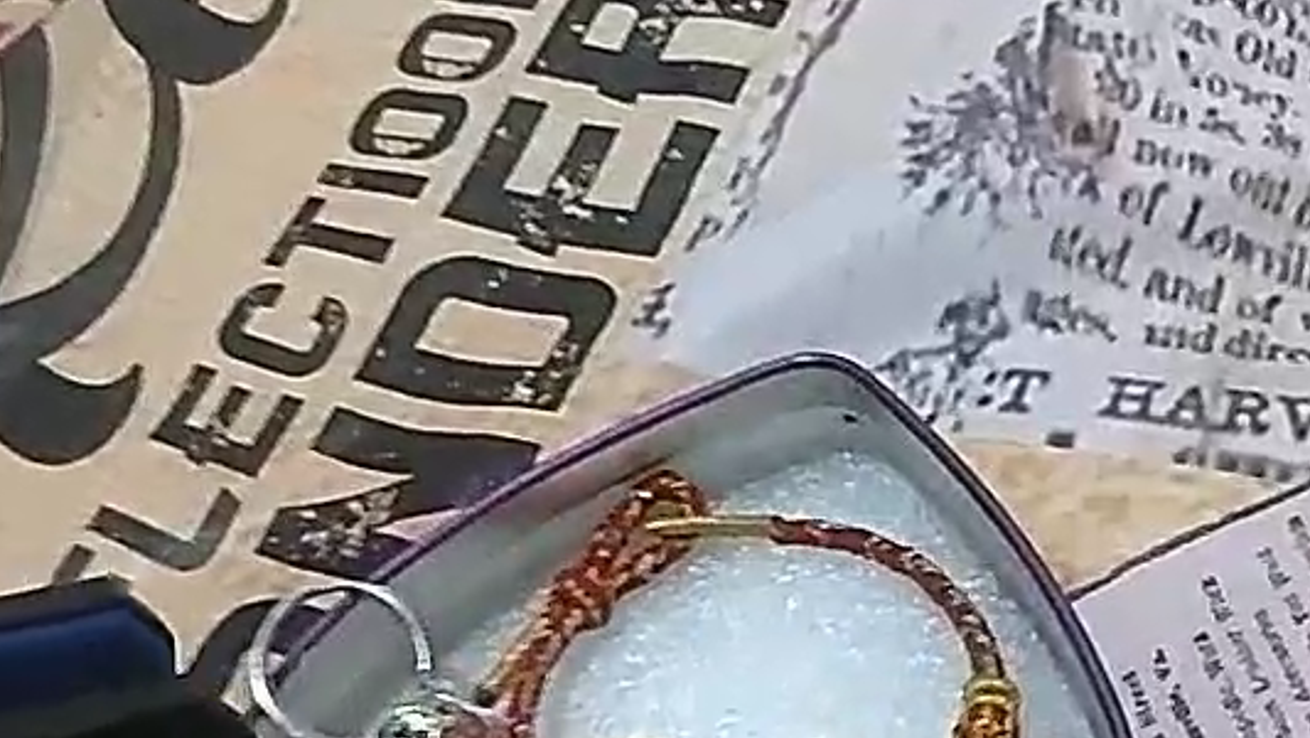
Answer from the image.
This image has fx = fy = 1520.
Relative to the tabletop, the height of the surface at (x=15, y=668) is 2.6 inches.
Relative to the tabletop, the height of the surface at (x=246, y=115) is 0.7 inches.
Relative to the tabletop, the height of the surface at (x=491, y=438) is 0.0 inches.
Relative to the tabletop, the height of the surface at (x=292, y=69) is 0.8 inches.
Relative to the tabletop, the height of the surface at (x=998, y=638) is 0.9 inches.
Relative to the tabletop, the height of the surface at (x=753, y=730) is 0.7 inches.
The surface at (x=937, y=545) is 0.9 inches above the tabletop.
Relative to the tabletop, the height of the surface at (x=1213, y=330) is 0.0 inches.
